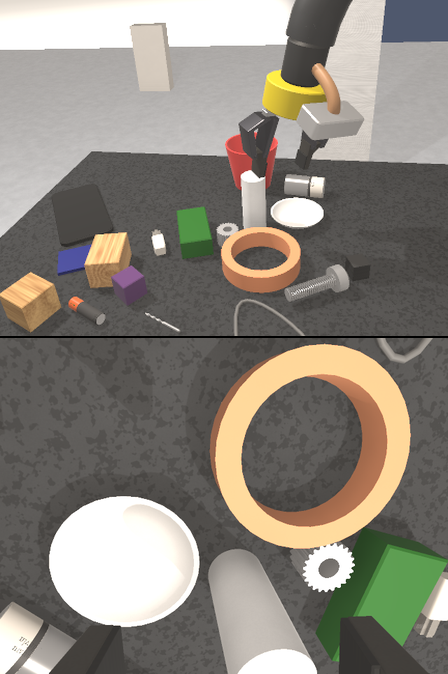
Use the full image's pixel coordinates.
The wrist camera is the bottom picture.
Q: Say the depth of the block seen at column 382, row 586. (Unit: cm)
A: 19.6 cm
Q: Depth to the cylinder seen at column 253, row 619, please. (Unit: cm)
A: 14.3 cm
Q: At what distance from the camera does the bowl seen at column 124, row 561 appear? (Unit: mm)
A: 193 mm
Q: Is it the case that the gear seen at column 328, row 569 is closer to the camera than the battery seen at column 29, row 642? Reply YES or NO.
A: NO
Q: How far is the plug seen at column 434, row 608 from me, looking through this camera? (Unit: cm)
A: 22.6 cm
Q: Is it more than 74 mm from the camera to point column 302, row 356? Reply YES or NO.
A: YES
